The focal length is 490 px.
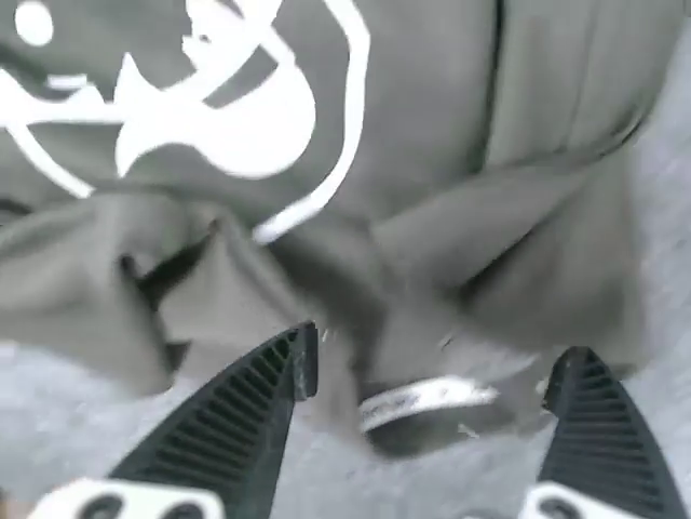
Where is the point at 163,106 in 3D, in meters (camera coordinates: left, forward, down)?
(0.055, 0.152, -0.046)

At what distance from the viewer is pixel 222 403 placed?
9.7 cm

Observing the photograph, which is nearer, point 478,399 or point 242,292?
point 242,292

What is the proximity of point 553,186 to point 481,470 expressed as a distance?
0.423 ft

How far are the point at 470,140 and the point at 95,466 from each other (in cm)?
20.3

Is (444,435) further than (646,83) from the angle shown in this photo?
Yes

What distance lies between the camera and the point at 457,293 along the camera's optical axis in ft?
0.58

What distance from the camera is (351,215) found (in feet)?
0.55

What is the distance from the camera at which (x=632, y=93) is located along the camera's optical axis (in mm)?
149

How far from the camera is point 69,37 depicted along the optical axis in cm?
14.3

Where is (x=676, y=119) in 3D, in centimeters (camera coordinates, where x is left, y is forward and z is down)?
(-10.5, 15.3, -4.2)

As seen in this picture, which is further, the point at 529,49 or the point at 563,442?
the point at 529,49

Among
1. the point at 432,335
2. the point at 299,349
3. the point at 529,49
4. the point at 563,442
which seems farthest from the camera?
the point at 432,335

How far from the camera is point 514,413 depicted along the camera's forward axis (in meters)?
0.20

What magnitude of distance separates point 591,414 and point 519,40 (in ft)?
0.35

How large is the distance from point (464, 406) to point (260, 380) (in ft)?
0.39

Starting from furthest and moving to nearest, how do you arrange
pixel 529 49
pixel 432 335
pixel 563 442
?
pixel 432 335 > pixel 529 49 > pixel 563 442

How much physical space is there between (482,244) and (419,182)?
0.100 feet

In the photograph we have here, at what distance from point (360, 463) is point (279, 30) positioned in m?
0.17

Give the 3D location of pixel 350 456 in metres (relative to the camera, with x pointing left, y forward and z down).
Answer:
(-0.004, 0.210, 0.086)

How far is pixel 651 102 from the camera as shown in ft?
0.49

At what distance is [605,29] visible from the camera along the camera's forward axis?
0.467 ft

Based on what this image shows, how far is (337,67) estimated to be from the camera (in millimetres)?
147
